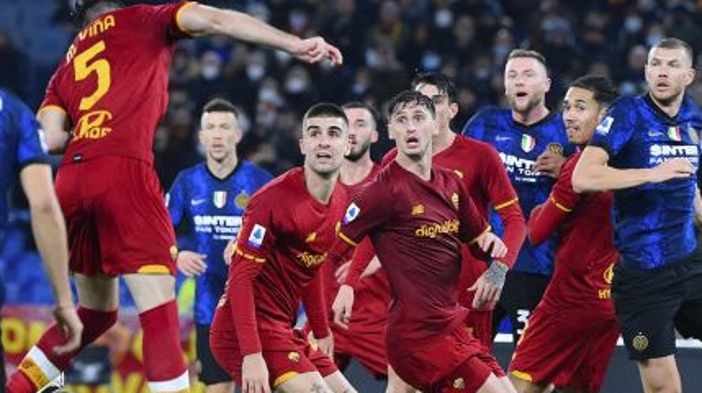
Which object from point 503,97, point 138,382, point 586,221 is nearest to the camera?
point 586,221

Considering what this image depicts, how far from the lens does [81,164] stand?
16.2m

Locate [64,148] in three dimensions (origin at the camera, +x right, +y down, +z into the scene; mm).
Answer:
(-1493, -252, 16699)

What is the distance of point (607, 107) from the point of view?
19.0 m

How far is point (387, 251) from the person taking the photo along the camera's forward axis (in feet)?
54.5

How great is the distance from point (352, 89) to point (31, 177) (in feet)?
78.8

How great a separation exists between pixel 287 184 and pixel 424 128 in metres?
0.83

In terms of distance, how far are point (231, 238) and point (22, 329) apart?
6.69 meters

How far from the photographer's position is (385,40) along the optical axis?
126 ft

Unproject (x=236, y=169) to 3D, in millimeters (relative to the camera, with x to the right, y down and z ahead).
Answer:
(-842, -198, 23553)

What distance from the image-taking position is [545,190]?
67.7 feet

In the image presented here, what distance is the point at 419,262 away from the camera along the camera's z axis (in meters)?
16.5

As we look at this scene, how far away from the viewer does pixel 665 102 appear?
17973 mm

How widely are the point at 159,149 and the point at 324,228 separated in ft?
58.0

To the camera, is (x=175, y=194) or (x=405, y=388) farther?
(x=175, y=194)

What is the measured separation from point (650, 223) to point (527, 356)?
50.6 inches

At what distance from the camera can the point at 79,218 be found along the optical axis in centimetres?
1627

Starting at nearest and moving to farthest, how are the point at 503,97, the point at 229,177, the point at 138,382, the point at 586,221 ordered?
the point at 586,221
the point at 229,177
the point at 138,382
the point at 503,97

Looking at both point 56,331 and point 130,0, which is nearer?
point 56,331

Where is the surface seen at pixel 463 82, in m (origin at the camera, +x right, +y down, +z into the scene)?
(1.28, -1.29, 36.26)

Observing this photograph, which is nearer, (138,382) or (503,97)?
(138,382)

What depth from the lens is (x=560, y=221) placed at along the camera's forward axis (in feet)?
61.3

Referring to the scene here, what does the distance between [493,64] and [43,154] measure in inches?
952
